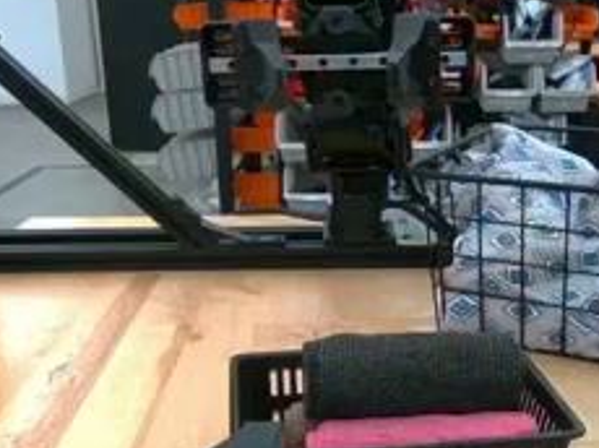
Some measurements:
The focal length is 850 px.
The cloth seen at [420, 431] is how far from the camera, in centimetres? 38.9 cm
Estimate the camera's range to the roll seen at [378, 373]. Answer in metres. 0.393 m
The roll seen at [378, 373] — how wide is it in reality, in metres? 0.038 m
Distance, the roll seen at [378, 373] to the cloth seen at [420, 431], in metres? 0.033 m
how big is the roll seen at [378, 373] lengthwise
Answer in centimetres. 10.3 cm
